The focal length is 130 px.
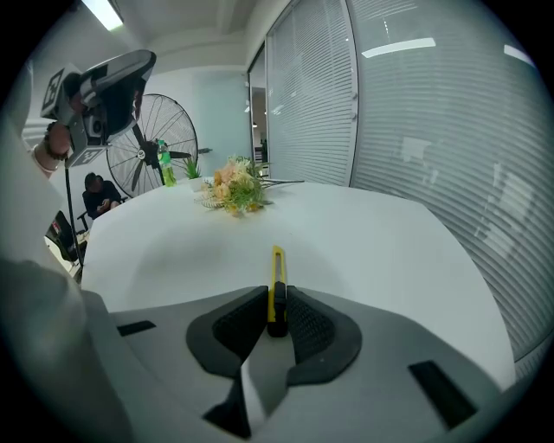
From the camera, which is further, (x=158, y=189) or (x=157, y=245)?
(x=158, y=189)

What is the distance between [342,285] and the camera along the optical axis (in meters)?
0.111

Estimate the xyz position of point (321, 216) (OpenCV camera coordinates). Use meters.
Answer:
(0.078, -0.010, 0.228)

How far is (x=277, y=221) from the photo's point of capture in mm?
220

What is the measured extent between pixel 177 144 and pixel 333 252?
3.337 feet

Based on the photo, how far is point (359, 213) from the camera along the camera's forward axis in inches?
9.33

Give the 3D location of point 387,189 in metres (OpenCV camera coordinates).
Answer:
(0.447, -0.133, 0.438)

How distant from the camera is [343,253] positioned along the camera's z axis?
148 millimetres

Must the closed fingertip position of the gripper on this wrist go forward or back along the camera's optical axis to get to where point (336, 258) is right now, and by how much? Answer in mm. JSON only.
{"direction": "forward", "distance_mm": 35}

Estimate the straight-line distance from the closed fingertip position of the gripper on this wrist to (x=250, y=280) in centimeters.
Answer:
2.5

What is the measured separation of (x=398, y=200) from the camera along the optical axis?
0.310m

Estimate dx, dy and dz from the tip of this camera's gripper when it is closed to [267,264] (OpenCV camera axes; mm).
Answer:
(-5, -7, 33)

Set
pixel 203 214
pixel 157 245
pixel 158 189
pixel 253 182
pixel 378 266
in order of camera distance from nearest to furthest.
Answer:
pixel 378 266
pixel 157 245
pixel 203 214
pixel 253 182
pixel 158 189

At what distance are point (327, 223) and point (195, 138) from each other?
0.897 metres

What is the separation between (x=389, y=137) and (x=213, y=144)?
7.359 ft

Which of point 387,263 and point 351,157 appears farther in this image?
point 351,157

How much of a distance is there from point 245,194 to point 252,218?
67 mm

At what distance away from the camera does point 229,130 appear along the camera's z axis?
5.891 ft

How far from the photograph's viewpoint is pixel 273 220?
0.733ft

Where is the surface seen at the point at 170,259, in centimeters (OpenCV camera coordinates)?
(-14.2, 4.9, 14.1)

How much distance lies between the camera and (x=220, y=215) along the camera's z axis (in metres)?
0.243

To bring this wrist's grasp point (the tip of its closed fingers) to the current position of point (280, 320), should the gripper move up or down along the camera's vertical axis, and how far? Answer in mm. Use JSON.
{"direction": "down", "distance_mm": 24}

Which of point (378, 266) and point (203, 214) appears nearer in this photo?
point (378, 266)

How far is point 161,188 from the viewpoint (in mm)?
555

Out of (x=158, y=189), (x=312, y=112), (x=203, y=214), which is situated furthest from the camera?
(x=312, y=112)

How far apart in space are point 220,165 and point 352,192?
2.191 m

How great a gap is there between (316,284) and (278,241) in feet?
0.249
